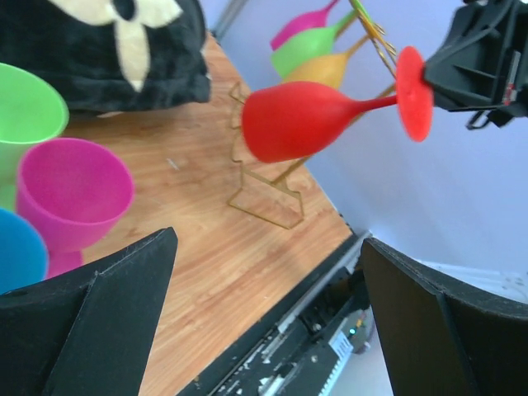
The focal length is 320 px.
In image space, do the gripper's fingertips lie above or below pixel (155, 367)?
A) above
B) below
A) above

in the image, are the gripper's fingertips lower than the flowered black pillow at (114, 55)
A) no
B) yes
B) yes

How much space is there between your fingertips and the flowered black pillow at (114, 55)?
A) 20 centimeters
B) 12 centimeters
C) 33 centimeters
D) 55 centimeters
C) 33 centimeters

